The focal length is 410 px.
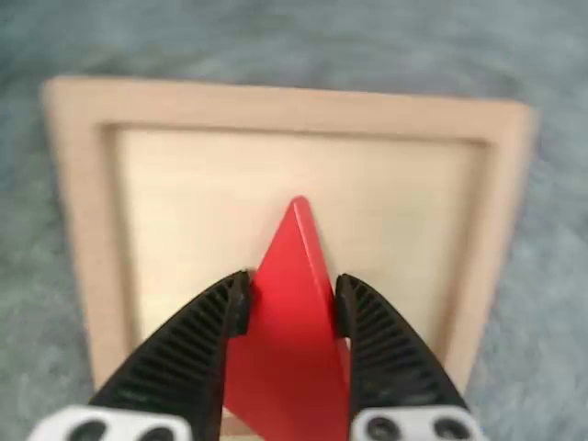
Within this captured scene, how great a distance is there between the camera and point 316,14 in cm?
11.4

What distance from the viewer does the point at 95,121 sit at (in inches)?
4.15

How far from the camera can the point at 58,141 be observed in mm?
105

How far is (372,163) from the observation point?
127mm

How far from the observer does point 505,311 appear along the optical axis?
0.158 meters

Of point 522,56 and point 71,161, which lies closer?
point 71,161

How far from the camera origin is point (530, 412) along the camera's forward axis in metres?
0.178

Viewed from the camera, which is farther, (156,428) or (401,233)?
(401,233)

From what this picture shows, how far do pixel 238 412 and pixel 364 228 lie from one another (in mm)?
78

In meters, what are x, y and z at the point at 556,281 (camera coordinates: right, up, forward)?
(0.096, -0.023, 0.157)

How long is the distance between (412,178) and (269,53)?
5.7cm

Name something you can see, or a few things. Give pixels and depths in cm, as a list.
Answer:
- red triangle [294,322]: 12.5 cm
- square wooden tray [285,106]: 11.3 cm

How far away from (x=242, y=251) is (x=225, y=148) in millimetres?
32

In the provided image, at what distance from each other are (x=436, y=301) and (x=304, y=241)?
63 mm

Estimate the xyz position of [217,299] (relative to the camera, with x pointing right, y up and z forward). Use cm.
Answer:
(-2.3, -2.1, 11.0)

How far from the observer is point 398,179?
0.428ft

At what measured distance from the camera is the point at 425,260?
0.464ft
